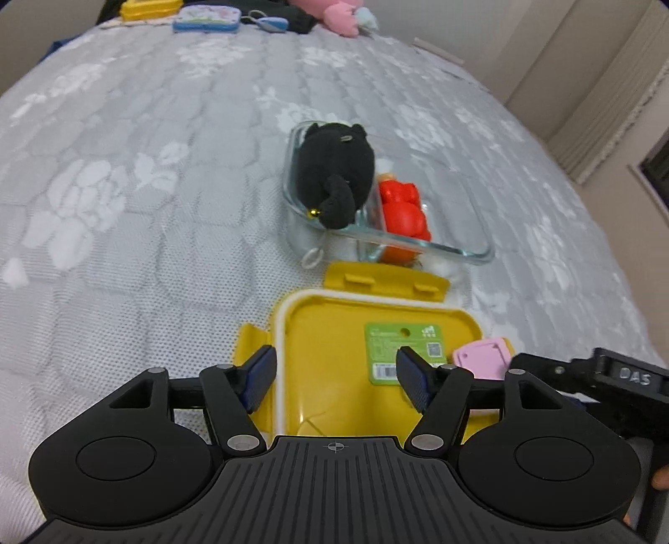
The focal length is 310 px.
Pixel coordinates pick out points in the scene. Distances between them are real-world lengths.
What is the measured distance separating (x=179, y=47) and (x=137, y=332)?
52.6cm

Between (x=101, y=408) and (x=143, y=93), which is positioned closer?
(x=101, y=408)

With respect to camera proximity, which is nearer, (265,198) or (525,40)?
(265,198)

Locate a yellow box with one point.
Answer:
(150, 8)

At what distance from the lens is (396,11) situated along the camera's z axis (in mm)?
922

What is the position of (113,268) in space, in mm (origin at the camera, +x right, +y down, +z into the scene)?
(-154, -4, 178)

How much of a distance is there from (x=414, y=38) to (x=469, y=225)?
3.727 ft

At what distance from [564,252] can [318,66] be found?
559 millimetres

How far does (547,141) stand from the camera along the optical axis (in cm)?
144.1

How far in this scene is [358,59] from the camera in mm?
612

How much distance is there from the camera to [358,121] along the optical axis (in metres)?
0.406

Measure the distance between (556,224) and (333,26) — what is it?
2.628 feet

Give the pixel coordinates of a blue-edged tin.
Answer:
(206, 19)

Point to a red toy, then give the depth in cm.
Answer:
(403, 209), 24.8 cm

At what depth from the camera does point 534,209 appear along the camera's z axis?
18.51 inches

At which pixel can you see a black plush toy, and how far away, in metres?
(335,176), 0.217 metres

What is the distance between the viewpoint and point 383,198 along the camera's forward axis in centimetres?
26.3

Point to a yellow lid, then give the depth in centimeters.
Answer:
(335, 335), 21.3 centimeters

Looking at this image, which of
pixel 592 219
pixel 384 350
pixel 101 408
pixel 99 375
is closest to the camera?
pixel 101 408

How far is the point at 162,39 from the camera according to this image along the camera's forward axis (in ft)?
1.335

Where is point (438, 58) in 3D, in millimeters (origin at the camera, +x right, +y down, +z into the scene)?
(425, -887, 1005)

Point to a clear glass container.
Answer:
[480,250]

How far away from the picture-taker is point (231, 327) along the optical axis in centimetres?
19.2
